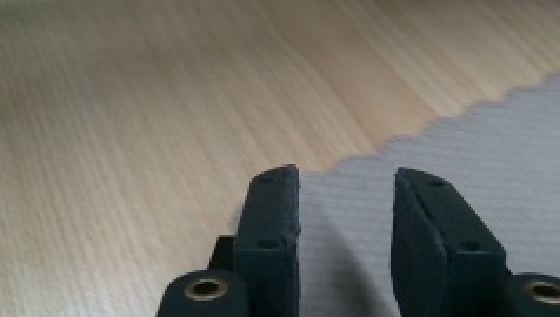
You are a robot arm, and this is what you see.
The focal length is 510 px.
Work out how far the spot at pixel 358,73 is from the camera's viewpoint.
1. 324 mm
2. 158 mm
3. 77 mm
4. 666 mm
2. 158 mm

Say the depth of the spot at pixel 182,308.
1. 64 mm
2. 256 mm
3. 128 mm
1. 64 mm

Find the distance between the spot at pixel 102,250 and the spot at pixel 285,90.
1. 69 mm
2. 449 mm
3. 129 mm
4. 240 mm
1. 69 mm

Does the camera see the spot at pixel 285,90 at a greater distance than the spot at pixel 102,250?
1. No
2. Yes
2. Yes

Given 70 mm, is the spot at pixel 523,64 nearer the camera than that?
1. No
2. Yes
1. No

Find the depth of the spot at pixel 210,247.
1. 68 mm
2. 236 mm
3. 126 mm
3. 126 mm

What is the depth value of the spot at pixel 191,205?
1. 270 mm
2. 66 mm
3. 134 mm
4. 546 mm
3. 134 mm

